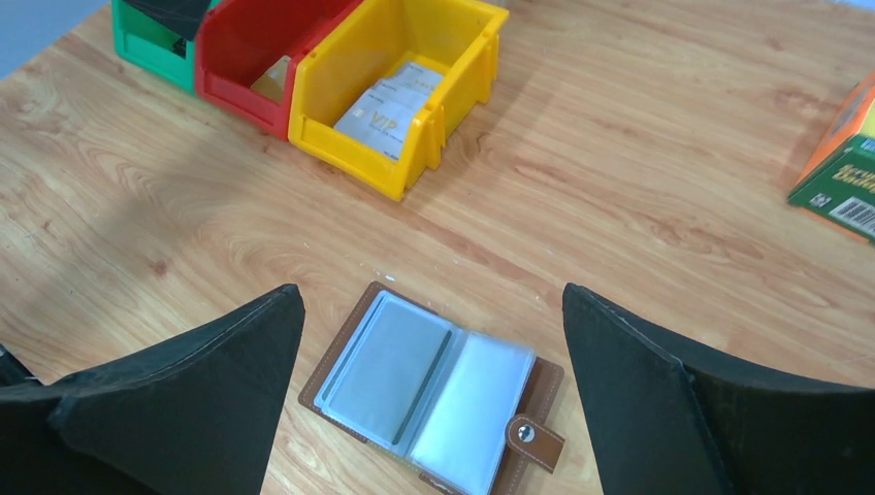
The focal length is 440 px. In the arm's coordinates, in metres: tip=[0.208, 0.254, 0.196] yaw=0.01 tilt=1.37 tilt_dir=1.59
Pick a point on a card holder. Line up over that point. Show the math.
Card holder: at (439, 392)
Going straight down, the gripper lands at: (445, 391)
Error right in the picture ≈ -0.005 m
Error up in the picture ≈ -0.001 m
Picture right, in the arm's axes = (cos(yaw), sin(yaw)) = (cos(0.01), sin(0.01)) = (1.000, 0.010)
Picture up, in the arm's axes = (-sin(yaw), cos(yaw)) = (-0.010, 1.000)
Move = error right × picture right + error up × picture up = -0.005 × (1.000, 0.010) + (-0.001) × (-0.010, 1.000) = (-0.005, -0.001) m
Target = tip + move = (0.208, 0.254) + (-0.005, -0.001) = (0.203, 0.253) m
Distance to move = √((-0.005)² + (-0.001)²) = 0.005 m
Lined up to begin with (within 0.02 m)? 0.005 < 0.02, so yes
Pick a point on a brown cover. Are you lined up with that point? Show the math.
Brown cover: at (539, 451)
Going straight down, the gripper lands at: (445, 391)
Error right in the picture ≈ 0.056 m
Error up in the picture ≈ -0.040 m
Picture right, in the arm's axes = (cos(yaw), sin(yaw)) = (cos(0.01), sin(0.01)) = (1.000, 0.010)
Picture up, in the arm's axes = (-sin(yaw), cos(yaw)) = (-0.010, 1.000)
Move = error right × picture right + error up × picture up = 0.056 × (1.000, 0.010) + (-0.040) × (-0.010, 1.000) = (0.056, -0.039) m
Target = tip + move = (0.208, 0.254) + (0.056, -0.039) = (0.264, 0.215) m
Distance to move = √(0.056² + (-0.039)²) = 0.068 m
Lined up (within 0.02 m)? 0.068 ≥ 0.02, so no
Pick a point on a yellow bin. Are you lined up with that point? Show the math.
Yellow bin: at (435, 33)
Going straight down, the gripper lands at: (445, 391)
Error right in the picture ≈ -0.003 m
Error up in the picture ≈ 0.317 m
Picture right, in the arm's axes = (cos(yaw), sin(yaw)) = (cos(0.01), sin(0.01)) = (1.000, 0.010)
Picture up, in the arm's axes = (-sin(yaw), cos(yaw)) = (-0.010, 1.000)
Move = error right × picture right + error up × picture up = -0.003 × (1.000, 0.010) + 0.317 × (-0.010, 1.000) = (-0.006, 0.317) m
Target = tip + move = (0.208, 0.254) + (-0.006, 0.317) = (0.202, 0.571) m
Distance to move = √((-0.006)² + 0.317²) = 0.317 m
Lined up (within 0.02 m)? 0.317 ≥ 0.02, so no
